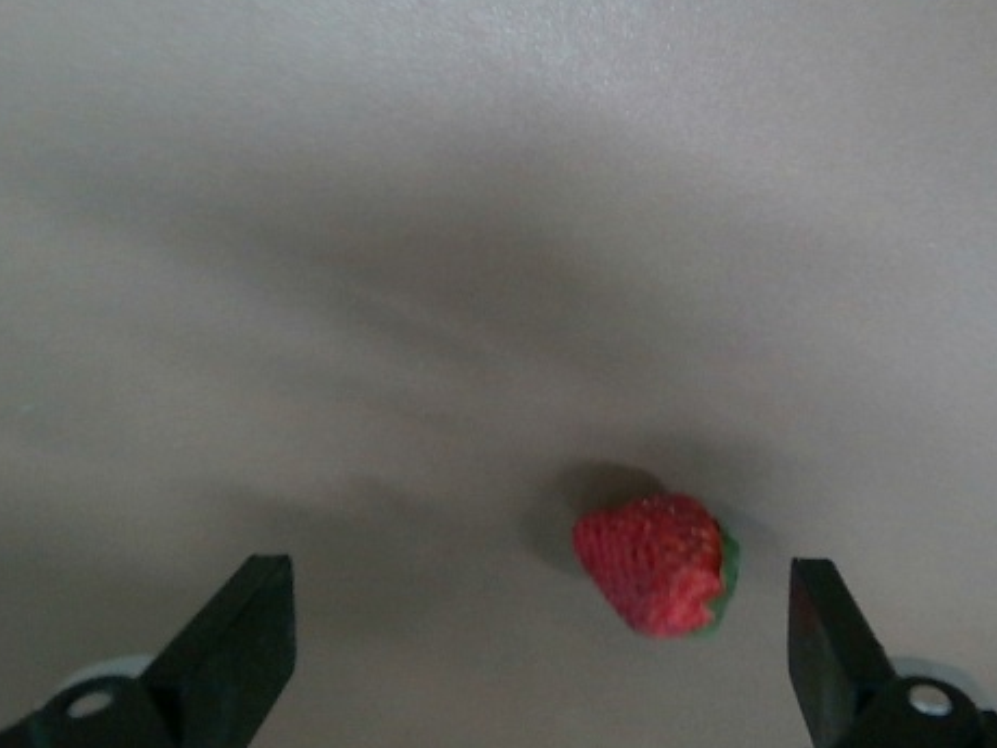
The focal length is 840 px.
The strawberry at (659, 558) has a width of 3 cm.
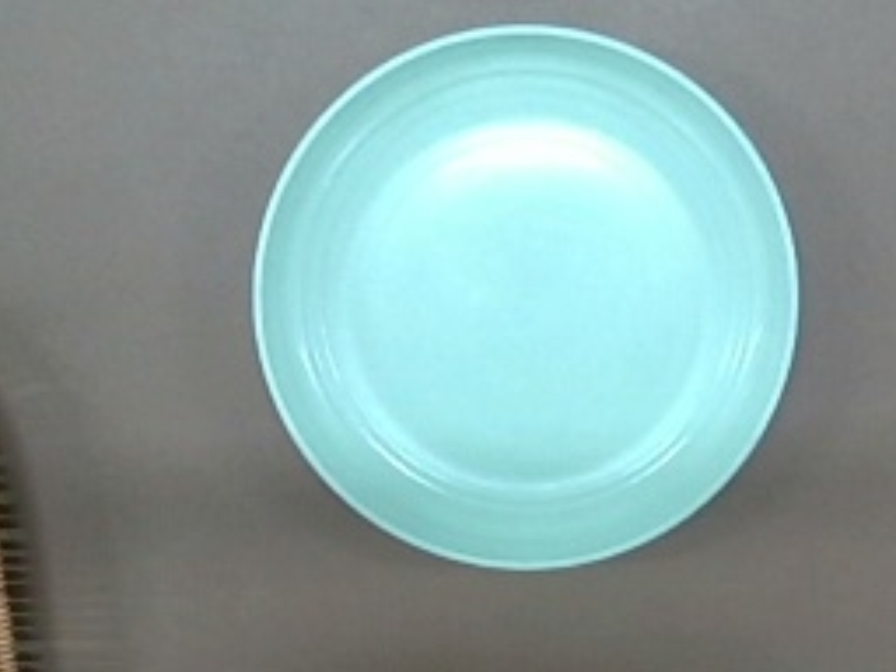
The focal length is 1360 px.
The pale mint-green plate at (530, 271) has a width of 20 cm.
